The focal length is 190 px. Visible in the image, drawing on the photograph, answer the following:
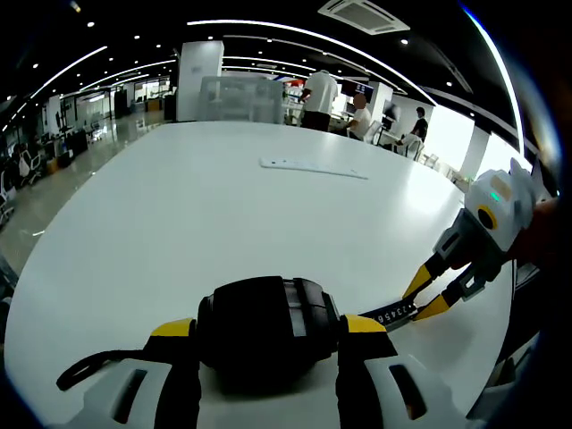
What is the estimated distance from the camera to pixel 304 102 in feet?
8.89

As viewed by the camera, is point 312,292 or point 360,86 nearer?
point 312,292

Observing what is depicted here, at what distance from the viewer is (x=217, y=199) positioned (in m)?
0.28

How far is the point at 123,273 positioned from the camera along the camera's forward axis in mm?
152

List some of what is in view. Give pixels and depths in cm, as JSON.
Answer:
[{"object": "black tape measure case", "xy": [264, 326], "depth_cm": 7.0}]

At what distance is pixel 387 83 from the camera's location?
4154mm

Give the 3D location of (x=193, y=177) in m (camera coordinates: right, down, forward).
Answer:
(-0.151, -0.090, 0.321)

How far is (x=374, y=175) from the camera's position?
50.3 cm

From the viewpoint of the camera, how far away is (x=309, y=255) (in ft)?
0.72

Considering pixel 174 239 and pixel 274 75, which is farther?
pixel 274 75

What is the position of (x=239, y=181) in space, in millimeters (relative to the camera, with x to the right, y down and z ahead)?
(-63, -79, 329)

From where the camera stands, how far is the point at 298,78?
522.5 centimetres

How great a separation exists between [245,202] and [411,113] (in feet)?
22.27

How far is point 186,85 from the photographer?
372.4 cm

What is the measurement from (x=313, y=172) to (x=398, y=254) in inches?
10.14

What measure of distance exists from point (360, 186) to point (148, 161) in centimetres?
50.9

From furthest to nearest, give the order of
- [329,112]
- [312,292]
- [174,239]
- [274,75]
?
[274,75]
[329,112]
[174,239]
[312,292]

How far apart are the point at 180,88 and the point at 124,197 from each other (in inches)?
220.01
